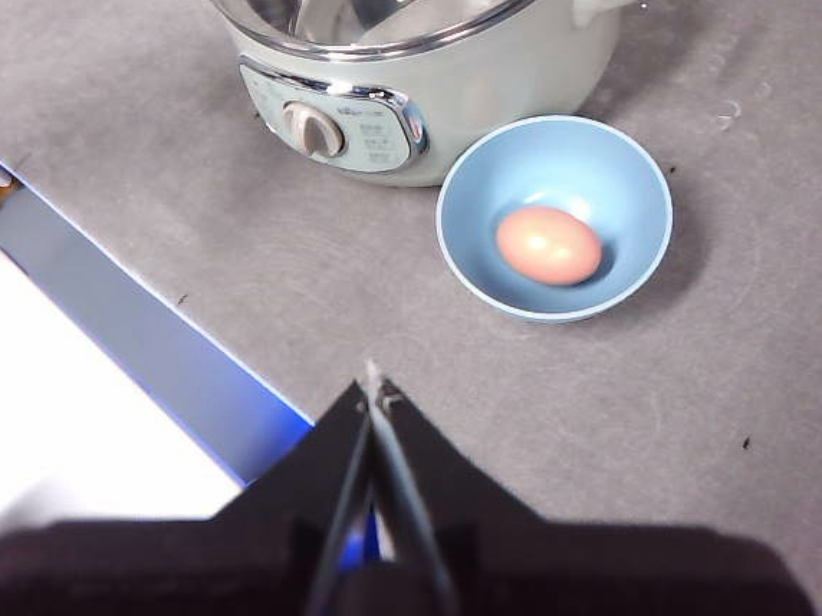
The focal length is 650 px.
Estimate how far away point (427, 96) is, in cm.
33.7
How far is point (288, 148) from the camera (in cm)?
48.4
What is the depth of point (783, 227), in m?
0.369
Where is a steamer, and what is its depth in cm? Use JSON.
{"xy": [477, 85], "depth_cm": 33.8}
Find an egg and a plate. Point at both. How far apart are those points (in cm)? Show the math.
Egg: pixel (549, 246), depth ≈ 35.5 cm
Plate: pixel (477, 243), depth ≈ 38.5 cm
Offset in the image plane ≈ 3.4 cm
Depth offset = 38.5 - 35.5 = 3.0 cm
Distance = √(offset in the image plane² + depth offset²) = √(3.4² + 3.0²) = 4.5 cm
